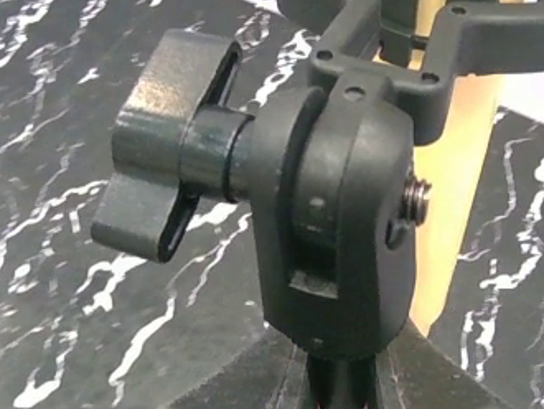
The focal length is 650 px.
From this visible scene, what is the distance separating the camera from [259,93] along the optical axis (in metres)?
0.502

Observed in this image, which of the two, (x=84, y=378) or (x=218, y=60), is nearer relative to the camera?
(x=218, y=60)

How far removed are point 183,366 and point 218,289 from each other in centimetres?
5.3

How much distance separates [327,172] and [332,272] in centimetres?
1.6

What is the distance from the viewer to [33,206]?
18.01 inches

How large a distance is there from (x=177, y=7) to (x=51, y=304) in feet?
0.876

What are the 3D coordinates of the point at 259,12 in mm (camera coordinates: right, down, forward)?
(-9, -160, 546)

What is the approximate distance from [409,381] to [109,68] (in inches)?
18.61

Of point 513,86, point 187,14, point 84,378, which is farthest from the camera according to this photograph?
point 187,14

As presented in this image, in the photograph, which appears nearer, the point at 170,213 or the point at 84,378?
the point at 170,213

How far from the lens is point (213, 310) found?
1.358 ft

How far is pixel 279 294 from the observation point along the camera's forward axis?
91 mm

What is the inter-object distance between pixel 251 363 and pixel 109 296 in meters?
0.343

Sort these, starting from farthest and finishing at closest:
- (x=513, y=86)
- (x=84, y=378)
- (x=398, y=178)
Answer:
(x=513, y=86)
(x=84, y=378)
(x=398, y=178)

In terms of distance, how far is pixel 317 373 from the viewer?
0.339 ft

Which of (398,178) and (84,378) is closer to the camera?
(398,178)

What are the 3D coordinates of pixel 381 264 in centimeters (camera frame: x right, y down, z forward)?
(1.4, 0.8, 8.3)

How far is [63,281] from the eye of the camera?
429 mm

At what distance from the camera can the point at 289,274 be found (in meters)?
0.089

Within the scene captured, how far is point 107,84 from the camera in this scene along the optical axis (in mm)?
510

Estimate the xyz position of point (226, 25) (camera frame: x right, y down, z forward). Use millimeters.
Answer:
(-36, -147, 540)

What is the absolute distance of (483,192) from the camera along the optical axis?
452mm

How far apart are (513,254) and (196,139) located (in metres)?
0.379
